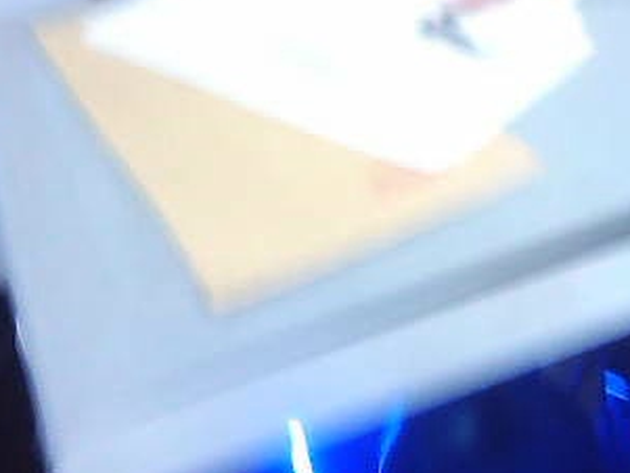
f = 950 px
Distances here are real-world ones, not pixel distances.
* **dist the point at (545, 132) to the point at (319, 214):** 10.5 cm
* **the point at (394, 402) or the point at (545, 132) nearer camera:** The point at (394, 402)
* **the point at (275, 128) to the point at (394, 402) dist:** 14.9 cm
* **the point at (187, 199) z-depth:** 37.6 cm
* **camera depth of the point at (275, 128):** 40.8 cm
* **the point at (310, 120) observed depth:** 40.9 cm
* **the point at (187, 199) ↔ the point at (158, 191) distance:** 1.4 cm
